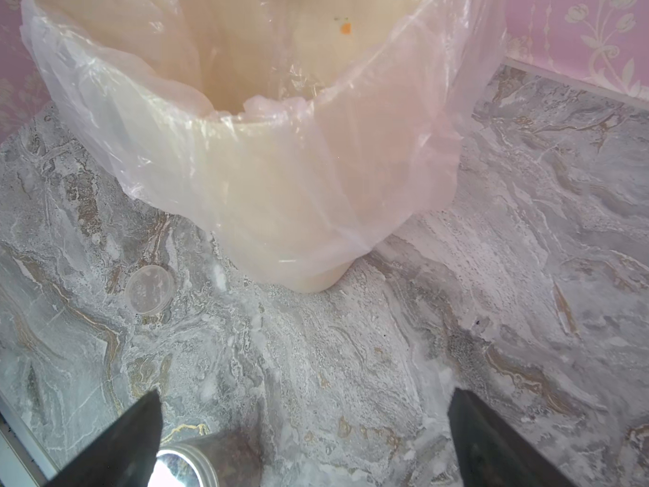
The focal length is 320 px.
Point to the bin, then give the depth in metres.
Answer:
[291,188], 0.125 metres

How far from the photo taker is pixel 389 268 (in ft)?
1.201

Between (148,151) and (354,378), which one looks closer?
(148,151)

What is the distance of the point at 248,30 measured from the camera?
11.52 inches

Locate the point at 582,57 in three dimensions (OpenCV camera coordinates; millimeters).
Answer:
(361, -245, 460)

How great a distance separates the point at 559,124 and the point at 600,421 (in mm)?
328

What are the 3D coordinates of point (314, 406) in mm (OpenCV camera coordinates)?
(-11, 148, 315)

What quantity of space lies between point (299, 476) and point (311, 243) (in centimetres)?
24.6

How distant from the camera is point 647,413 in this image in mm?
306

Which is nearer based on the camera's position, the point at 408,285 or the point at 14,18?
the point at 408,285

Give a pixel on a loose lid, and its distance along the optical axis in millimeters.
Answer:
(148,290), 367 millimeters

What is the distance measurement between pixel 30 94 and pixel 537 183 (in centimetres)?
82.4

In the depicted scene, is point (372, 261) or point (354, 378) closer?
point (354, 378)

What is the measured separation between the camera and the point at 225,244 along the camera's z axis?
0.138 metres

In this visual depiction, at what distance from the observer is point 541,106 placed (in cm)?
44.9

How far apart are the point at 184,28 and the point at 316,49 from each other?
14.2 cm

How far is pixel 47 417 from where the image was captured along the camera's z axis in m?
0.317

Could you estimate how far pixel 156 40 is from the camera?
17.8 cm

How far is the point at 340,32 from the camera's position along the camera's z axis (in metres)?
0.283
